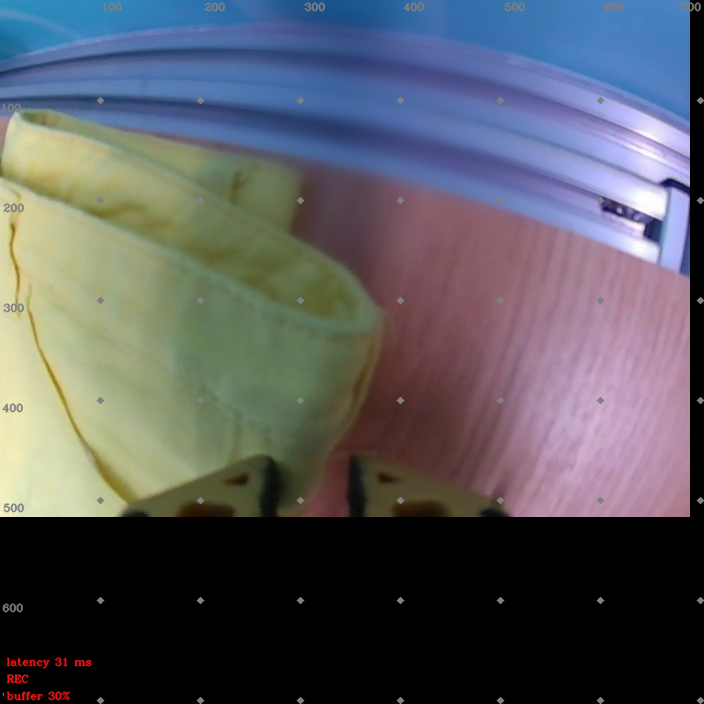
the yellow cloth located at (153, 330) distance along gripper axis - 32 mm.
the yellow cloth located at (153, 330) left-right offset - Left 48 mm.
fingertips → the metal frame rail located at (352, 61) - 154 mm.
